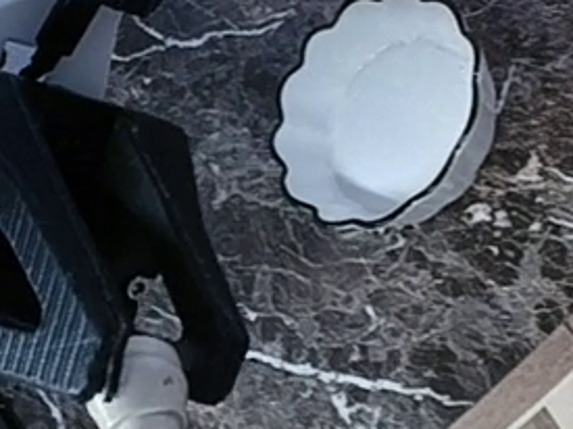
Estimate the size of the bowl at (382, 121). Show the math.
Actual size ≈ 13.4 cm
Edge pixels: (326, 221), (448, 7)
Apparent size = √((448 − 326)² + (221 − 7)²) = 246 px
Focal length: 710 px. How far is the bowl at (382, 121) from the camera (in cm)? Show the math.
Depth = focal length × actual size ÷ apparent size = 710 × 13.4 ÷ 246 = 38.7 cm
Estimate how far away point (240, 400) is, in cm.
44.4
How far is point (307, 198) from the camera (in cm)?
39.7
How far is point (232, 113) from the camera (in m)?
0.538
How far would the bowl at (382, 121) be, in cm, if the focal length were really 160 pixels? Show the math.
Depth = focal length × actual size ÷ apparent size = 160 × 13.4 ÷ 246 = 8.7 cm
